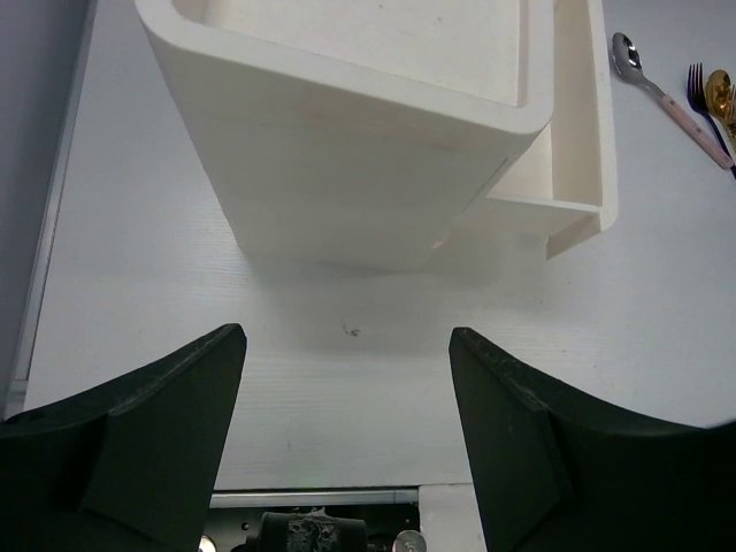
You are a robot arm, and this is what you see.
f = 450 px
**Question:** Has the surface at (334, 455) got more than 950 millimeters of space between it and the camera?
**Answer:** no

**Question:** Which object has the greater depth, the surface at (251, 467) or the surface at (174, 527)?
**Answer:** surface at (251, 467)

**Question:** Let me know the depth of the surface at (211, 476). Answer in millimetres. Just the number.
**Answer:** 119

**Question:** How far apart, point to point, are the surface at (251, 467) and the surface at (211, 476) (millimetres)? Just the number.
**Answer:** 296

**Question:** whats closer to the camera the surface at (478, 38) or the surface at (634, 424)
**Answer:** surface at (634, 424)

**Question:** From this vantage point, how far off is the surface at (58, 213) (millimetres)? Just the number.
**Answer:** 426

